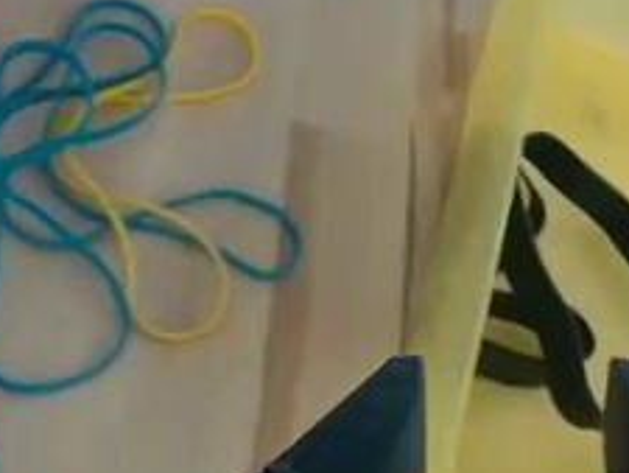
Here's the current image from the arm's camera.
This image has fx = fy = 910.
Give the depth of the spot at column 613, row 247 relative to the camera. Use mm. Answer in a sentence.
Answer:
The camera sees the spot at column 613, row 247 at a depth of 340 millimetres.
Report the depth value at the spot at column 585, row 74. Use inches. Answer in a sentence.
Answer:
From the viewpoint of this photo, the spot at column 585, row 74 is 14.8 inches away.
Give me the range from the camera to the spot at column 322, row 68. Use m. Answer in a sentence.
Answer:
Looking through the camera, the spot at column 322, row 68 is about 0.326 metres away.
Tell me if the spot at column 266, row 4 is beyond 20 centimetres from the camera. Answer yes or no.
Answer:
yes
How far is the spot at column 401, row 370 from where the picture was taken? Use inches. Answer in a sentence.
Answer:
Relative to the camera, the spot at column 401, row 370 sits at a depth of 3.9 inches.
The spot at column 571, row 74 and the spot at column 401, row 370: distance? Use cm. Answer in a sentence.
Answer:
Measured in 3D, the distance from the spot at column 571, row 74 to the spot at column 401, row 370 is 30.2 centimetres.
